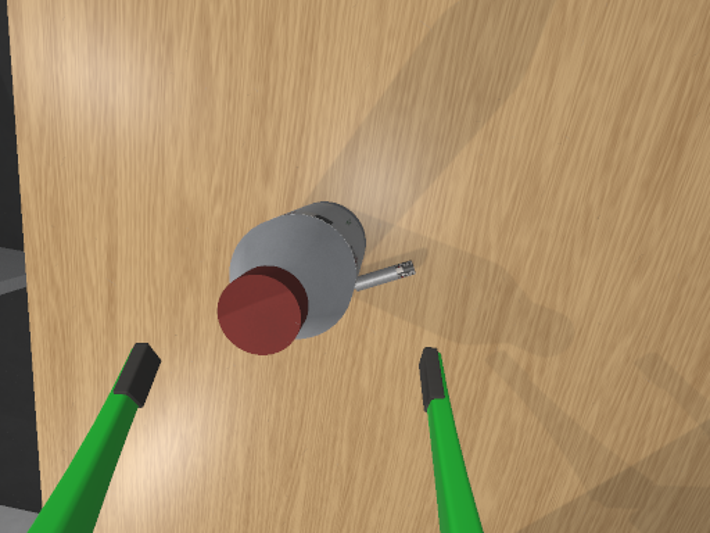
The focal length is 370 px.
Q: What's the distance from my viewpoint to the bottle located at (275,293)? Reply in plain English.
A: The depth of the bottle located at (275,293) is 5.0 inches.
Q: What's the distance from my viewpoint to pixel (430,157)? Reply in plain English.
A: The depth of pixel (430,157) is 9.8 inches.
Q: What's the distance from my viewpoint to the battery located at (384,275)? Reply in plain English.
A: The depth of the battery located at (384,275) is 10.2 inches.
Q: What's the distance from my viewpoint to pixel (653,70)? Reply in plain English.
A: The depth of pixel (653,70) is 8.9 inches.
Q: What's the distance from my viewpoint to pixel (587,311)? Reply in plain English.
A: The depth of pixel (587,311) is 10.4 inches.
